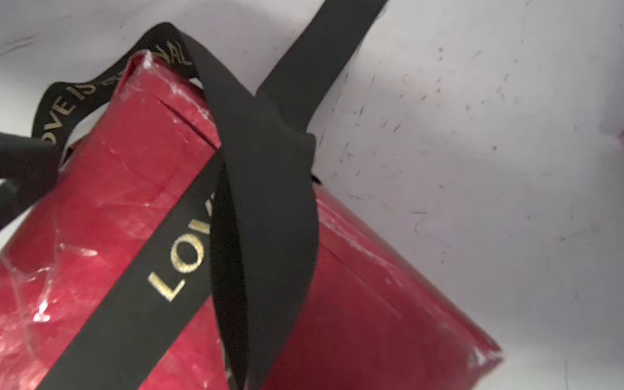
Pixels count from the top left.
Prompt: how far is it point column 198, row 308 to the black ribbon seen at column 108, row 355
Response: 3.2 cm

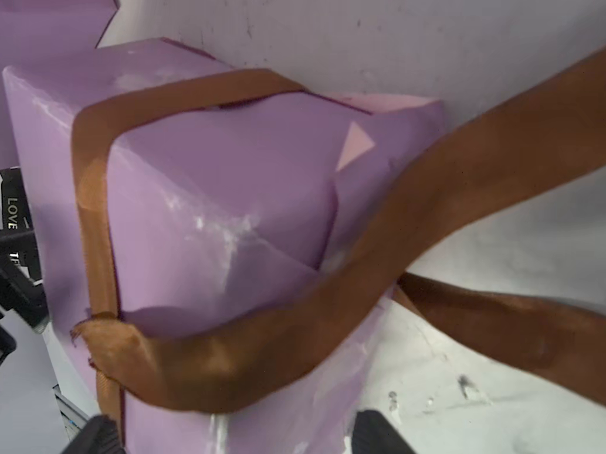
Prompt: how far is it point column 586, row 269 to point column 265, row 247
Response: 8.4 cm

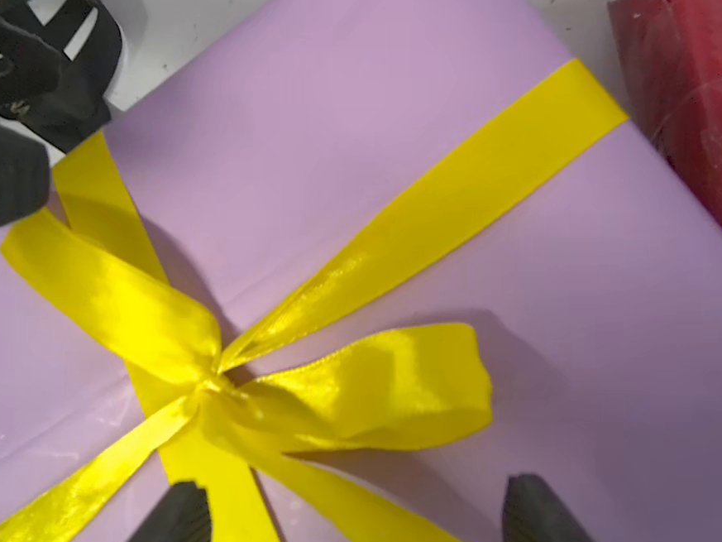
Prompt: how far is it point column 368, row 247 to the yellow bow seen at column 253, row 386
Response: 4.1 cm

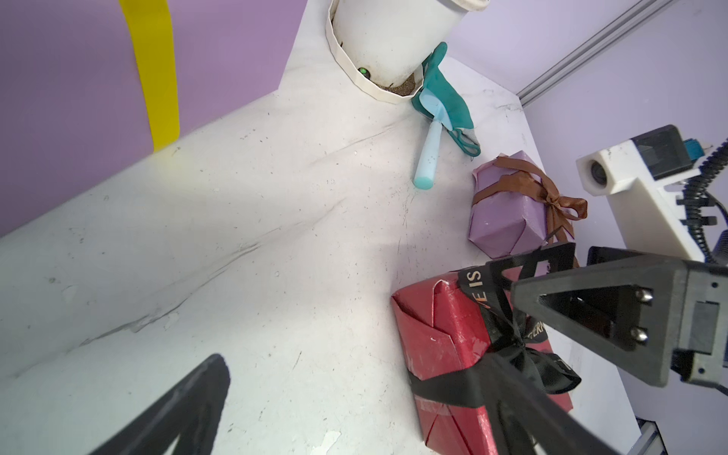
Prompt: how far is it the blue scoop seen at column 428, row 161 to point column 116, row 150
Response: 30.7 cm

